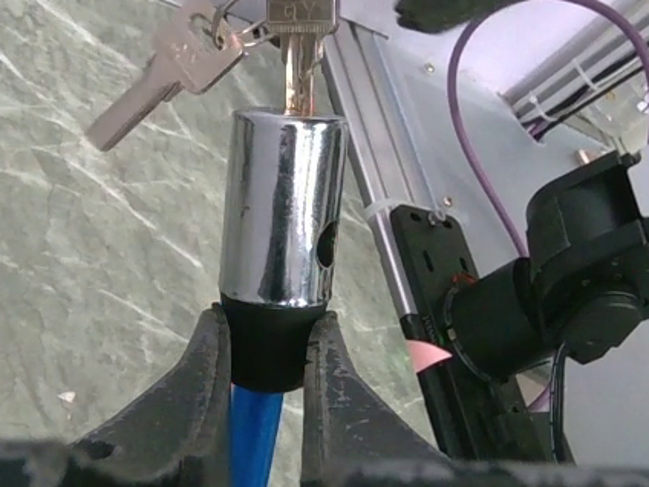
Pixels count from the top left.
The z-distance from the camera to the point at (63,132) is 32.3 cm.
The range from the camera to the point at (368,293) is 41.3 cm.
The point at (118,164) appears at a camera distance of 33.4 cm.
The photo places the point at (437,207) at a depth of 50.6 cm.
